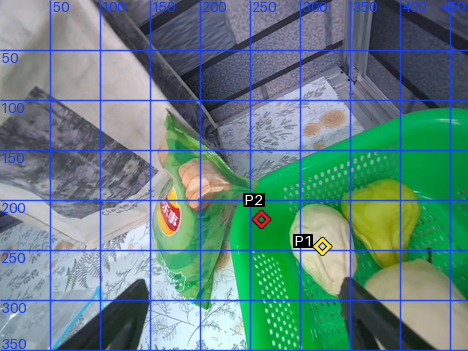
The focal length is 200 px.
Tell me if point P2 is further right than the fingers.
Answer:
Yes
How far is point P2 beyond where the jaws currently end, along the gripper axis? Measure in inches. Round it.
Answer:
5
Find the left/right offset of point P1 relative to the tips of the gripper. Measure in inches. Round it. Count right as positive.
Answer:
3
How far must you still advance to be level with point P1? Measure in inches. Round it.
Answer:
3
